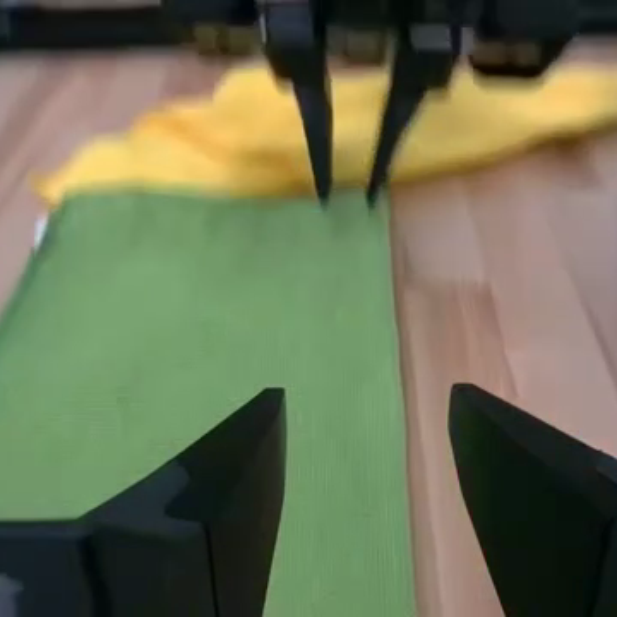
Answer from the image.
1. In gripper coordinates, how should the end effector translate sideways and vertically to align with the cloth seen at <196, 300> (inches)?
Move 2.8 inches to the left and 1.4 inches down.
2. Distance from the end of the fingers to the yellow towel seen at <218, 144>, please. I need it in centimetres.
Approximately 29.5 centimetres.
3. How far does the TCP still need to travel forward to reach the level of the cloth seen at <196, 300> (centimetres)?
Roughly 17.2 centimetres ahead of the tips.
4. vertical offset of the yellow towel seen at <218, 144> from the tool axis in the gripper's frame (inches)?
Move 1.4 inches up.
